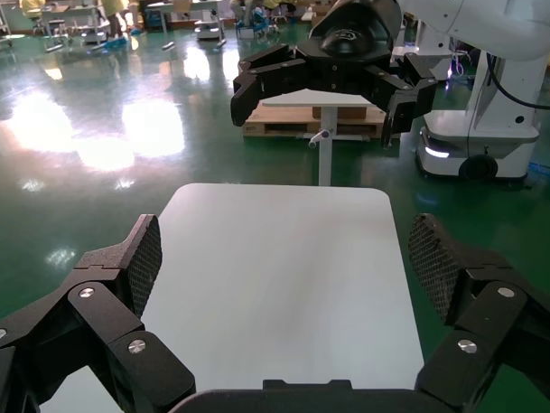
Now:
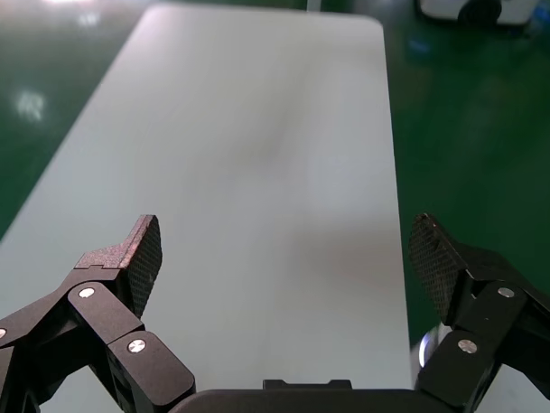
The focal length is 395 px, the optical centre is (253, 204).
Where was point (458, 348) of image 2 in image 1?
on the gripper
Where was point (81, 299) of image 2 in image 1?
on the gripper
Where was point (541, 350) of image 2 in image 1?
on the gripper
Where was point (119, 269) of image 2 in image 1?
on the gripper
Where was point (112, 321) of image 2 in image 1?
on the gripper
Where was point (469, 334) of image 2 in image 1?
on the gripper
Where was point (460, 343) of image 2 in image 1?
on the gripper
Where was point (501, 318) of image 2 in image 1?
on the gripper
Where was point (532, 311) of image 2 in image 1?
on the gripper
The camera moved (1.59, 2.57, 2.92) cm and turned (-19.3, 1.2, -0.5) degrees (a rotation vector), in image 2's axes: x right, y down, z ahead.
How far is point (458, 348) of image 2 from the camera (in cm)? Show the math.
Same point in image 1: it moves with the camera, so can't triangulate
Depth by eye ≈ 8.2 cm
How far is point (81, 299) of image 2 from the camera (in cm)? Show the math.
Same point in image 1: it moves with the camera, so can't triangulate
Depth by eye ≈ 10.1 cm
